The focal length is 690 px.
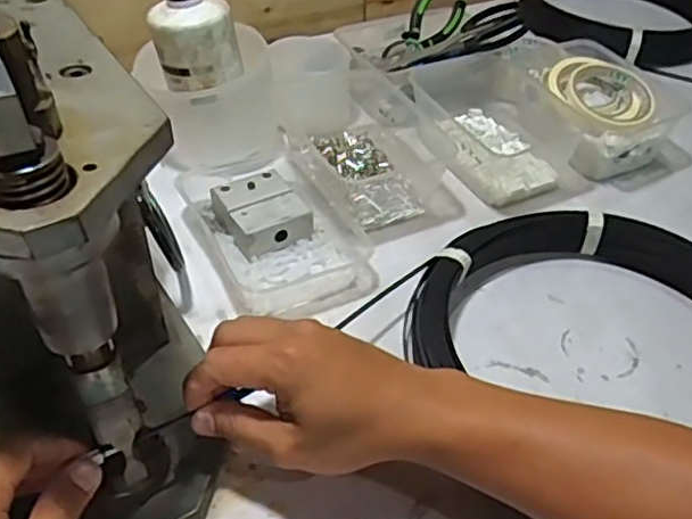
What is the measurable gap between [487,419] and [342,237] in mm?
278

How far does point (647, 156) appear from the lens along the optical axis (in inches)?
27.30

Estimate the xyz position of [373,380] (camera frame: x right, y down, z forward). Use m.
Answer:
(0.016, 0.067, 0.385)

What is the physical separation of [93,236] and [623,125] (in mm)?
532

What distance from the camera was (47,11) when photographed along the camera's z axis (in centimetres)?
42.5

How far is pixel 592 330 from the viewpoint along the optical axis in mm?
533

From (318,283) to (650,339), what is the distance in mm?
267

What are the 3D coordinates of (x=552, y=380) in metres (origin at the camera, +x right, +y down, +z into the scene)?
(0.153, 0.090, 0.500)

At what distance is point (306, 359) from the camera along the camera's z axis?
1.221 ft

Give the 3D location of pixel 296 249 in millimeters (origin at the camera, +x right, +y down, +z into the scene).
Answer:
(-42, -8, 603)

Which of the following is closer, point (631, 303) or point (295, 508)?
point (295, 508)

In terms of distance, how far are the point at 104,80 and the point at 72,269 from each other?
0.371 feet

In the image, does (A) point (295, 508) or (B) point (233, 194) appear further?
(B) point (233, 194)

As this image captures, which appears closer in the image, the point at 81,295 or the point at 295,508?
the point at 81,295

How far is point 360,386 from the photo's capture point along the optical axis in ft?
1.236

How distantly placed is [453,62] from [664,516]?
545mm

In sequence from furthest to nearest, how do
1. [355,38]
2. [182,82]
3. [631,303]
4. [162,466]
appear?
[355,38], [182,82], [631,303], [162,466]

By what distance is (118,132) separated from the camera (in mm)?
323

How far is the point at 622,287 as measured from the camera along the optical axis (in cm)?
57.2

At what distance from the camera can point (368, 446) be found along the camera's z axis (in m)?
0.373

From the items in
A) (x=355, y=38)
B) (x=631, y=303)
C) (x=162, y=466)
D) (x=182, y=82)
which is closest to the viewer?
(x=162, y=466)

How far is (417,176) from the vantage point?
2.225 feet

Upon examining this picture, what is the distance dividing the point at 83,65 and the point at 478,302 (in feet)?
1.115
